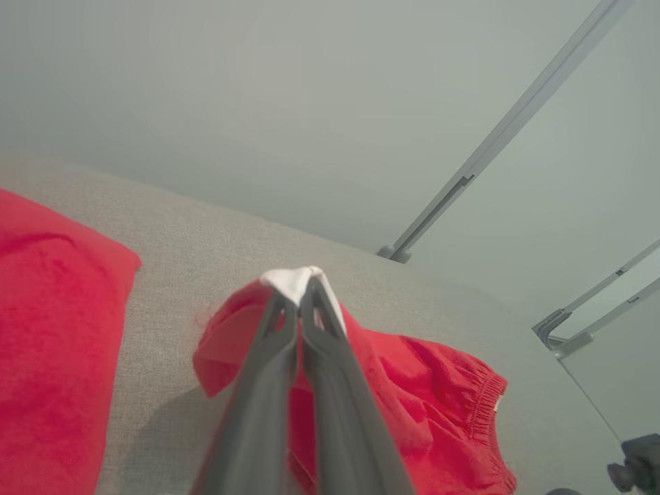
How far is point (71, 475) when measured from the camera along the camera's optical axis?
0.459 ft

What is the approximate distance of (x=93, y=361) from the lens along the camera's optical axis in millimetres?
179

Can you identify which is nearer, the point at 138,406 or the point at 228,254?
the point at 138,406

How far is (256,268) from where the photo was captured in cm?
35.6

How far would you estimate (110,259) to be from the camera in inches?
8.98

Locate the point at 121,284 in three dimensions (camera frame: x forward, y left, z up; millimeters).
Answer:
(226, 149, -27)

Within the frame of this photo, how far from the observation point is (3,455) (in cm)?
12.9

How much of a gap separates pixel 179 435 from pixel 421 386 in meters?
0.206

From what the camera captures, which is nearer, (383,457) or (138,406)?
(383,457)

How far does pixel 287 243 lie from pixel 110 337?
0.256 meters

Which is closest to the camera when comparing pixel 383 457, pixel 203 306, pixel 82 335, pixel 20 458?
pixel 383 457

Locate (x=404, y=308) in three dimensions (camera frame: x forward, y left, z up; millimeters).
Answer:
(478, -104, -86)

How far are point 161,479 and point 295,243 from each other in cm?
30.8

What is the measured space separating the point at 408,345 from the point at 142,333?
0.770 ft

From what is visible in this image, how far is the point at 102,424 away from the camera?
0.540ft

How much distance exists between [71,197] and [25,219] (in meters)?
0.090

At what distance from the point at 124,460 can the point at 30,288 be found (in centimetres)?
11.5

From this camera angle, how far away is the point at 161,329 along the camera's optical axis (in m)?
0.238

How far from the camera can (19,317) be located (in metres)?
0.168

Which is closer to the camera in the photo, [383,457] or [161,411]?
[383,457]

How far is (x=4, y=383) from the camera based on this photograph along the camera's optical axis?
0.479 feet

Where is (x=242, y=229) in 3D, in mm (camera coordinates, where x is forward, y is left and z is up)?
(395, 105, 22)

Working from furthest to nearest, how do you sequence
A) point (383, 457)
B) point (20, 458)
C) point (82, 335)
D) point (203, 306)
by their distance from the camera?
point (203, 306) → point (82, 335) → point (20, 458) → point (383, 457)
